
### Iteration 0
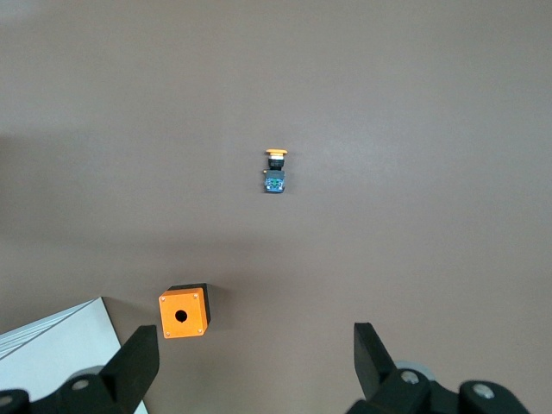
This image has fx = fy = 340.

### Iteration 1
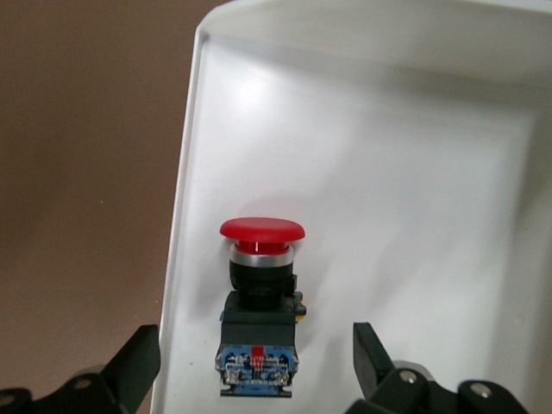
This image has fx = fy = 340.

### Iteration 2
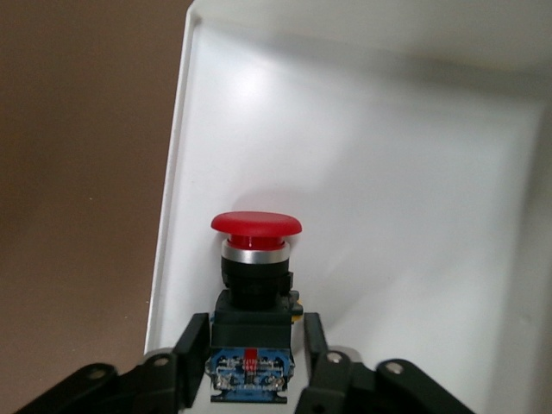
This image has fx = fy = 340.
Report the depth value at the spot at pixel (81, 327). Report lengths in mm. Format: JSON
{"estimate_mm": 316}

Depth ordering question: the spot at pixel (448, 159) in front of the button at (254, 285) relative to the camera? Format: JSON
{"estimate": false}

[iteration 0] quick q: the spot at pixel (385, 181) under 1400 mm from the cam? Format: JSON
{"estimate": true}

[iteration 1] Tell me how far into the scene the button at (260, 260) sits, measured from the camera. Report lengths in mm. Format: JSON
{"estimate_mm": 141}

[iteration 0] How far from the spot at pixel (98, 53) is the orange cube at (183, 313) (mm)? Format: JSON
{"estimate_mm": 508}

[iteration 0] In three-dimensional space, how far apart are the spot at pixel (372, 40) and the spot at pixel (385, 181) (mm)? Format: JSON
{"estimate_mm": 260}

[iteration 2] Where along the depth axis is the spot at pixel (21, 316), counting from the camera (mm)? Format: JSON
{"estimate_mm": 313}

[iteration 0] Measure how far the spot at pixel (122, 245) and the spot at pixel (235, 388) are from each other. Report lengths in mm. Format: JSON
{"estimate_mm": 360}

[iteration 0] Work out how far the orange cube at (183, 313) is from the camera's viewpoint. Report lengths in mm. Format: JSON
{"estimate_mm": 596}

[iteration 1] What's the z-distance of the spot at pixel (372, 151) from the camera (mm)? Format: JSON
{"estimate_mm": 170}

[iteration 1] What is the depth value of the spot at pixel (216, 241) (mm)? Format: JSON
{"estimate_mm": 167}

